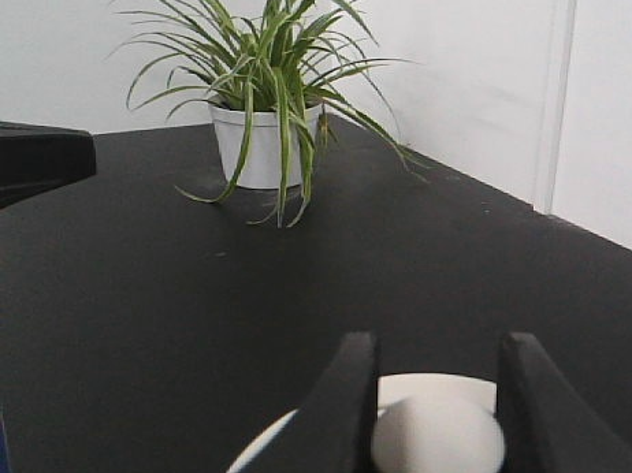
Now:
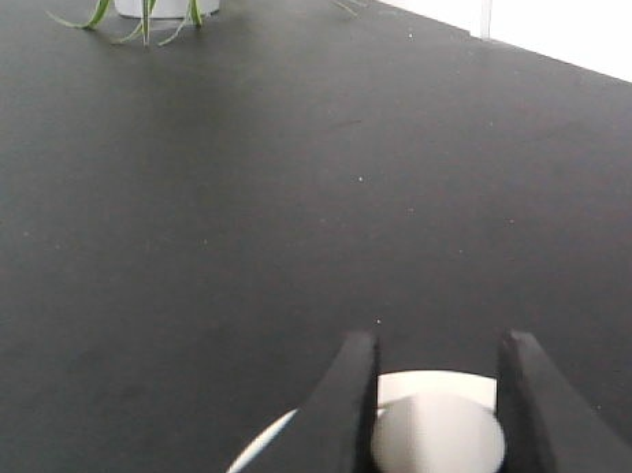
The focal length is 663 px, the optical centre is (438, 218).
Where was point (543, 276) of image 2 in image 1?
out of view
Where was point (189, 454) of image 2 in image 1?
out of view
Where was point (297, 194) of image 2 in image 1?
hidden
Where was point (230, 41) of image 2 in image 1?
[343, 220]
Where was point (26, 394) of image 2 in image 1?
out of view
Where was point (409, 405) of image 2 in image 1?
moved
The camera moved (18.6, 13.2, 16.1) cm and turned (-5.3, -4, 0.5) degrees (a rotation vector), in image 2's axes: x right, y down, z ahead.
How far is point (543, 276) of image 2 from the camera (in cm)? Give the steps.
In image 1: out of view, so can't triangulate
Depth ~ 34.8 cm
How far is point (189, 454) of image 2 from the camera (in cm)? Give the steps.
In image 1: out of view, so can't triangulate
Depth ~ 23.7 cm
